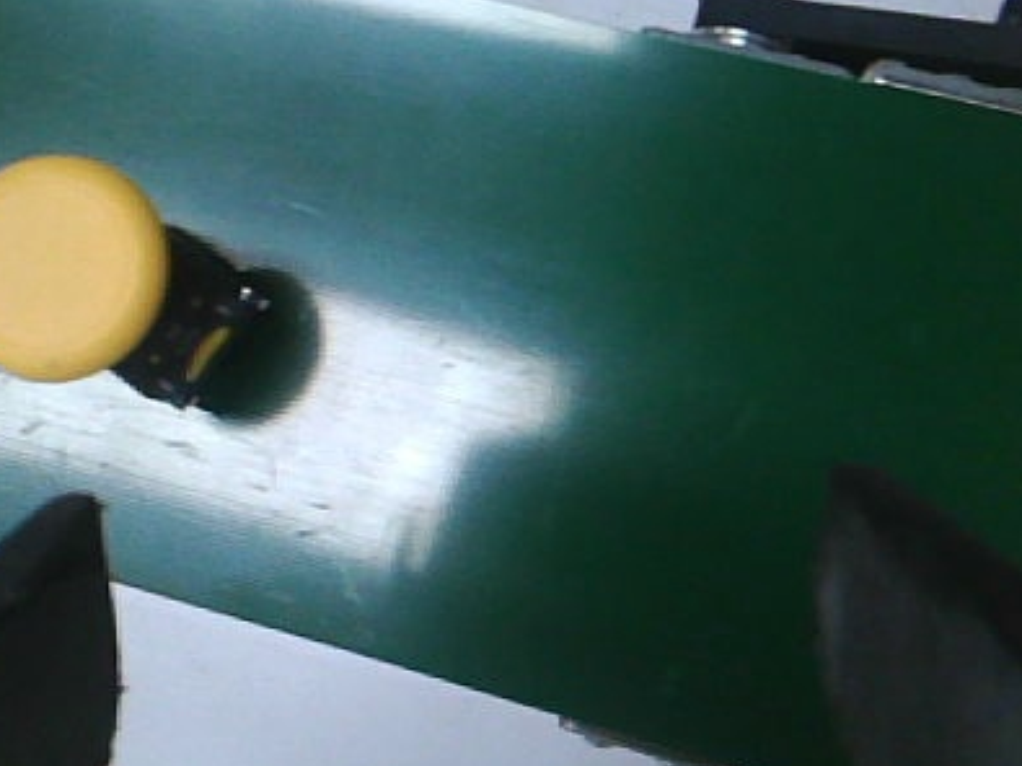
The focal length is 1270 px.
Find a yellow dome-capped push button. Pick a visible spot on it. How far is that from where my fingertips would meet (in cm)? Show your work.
Where the fingertips would meet: pixel (485, 581), depth: about 11.7 cm
Yellow dome-capped push button: pixel (55, 260), depth: about 15.7 cm
Ahead = object depth - fingertip depth = 15.7 - 11.7 = 4.0 cm
Right of the fingertips: about -5.2 cm
Down from the fingertips: about -2.8 cm
Straight-line distance = sqrt(ahead^2 + right^2 + down^2) = sqrt(4.0^2 + (-5.2)^2 + (-2.8)^2) = 7.1 cm
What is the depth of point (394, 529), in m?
0.27
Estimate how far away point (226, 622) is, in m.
0.34
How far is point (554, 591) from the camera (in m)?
0.26
